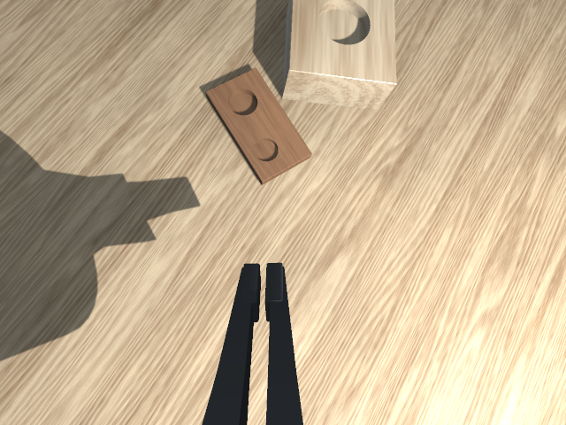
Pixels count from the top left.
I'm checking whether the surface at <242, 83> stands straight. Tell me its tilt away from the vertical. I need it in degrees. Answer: 90 degrees.
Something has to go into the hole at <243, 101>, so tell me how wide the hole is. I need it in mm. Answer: 22 millimetres.
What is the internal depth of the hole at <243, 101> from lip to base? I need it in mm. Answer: 6 millimetres.
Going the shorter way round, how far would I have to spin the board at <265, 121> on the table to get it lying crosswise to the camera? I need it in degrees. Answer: 58 degrees.
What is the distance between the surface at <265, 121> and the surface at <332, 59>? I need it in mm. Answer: 63 millimetres.
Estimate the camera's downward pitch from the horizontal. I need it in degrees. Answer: 76 degrees.
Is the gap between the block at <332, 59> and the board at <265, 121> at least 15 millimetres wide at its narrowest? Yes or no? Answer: No.
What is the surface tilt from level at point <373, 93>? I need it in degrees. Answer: 90 degrees.
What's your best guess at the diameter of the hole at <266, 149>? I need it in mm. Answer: 18 millimetres.
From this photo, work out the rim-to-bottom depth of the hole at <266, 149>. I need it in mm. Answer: 3 millimetres.
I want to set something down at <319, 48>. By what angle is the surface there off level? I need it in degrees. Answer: 0 degrees.
